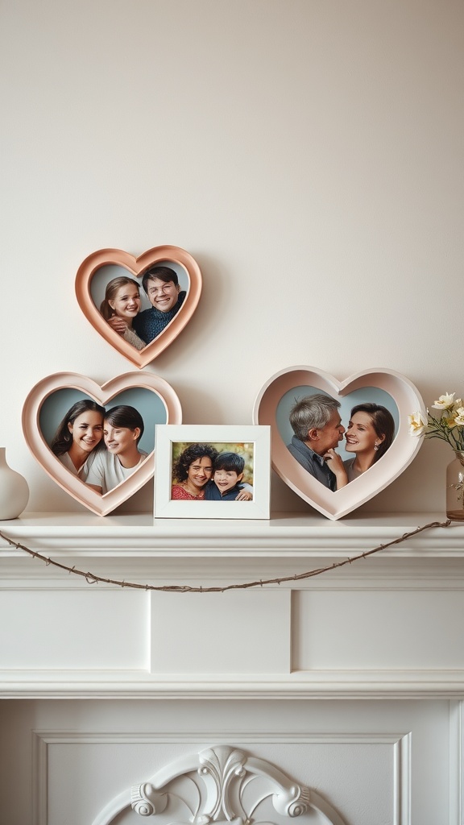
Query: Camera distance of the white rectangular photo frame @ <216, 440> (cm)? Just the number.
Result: 145
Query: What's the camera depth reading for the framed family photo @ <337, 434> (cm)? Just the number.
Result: 151
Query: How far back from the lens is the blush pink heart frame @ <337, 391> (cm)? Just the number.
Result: 151
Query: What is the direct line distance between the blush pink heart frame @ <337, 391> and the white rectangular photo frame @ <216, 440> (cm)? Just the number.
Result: 24
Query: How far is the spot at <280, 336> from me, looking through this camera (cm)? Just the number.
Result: 155
